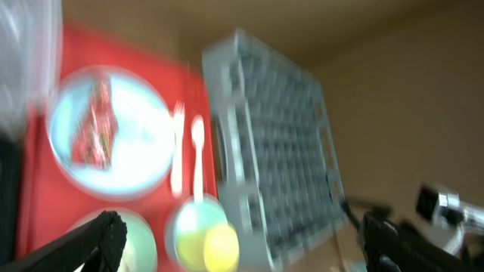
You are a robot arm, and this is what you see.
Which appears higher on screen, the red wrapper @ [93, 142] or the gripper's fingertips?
The red wrapper @ [93, 142].
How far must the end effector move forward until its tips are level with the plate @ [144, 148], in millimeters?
Approximately 279 millimeters.
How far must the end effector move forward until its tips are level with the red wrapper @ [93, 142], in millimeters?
Approximately 225 millimeters.
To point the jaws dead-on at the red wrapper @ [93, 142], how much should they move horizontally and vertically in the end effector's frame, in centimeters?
Left by 20.4 centimeters, then down by 8.2 centimeters.
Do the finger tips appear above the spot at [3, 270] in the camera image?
Yes.
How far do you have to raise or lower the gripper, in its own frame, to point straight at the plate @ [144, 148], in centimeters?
Down by 12.1 centimeters.
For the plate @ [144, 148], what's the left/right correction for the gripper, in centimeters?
Left by 16.1 centimeters.
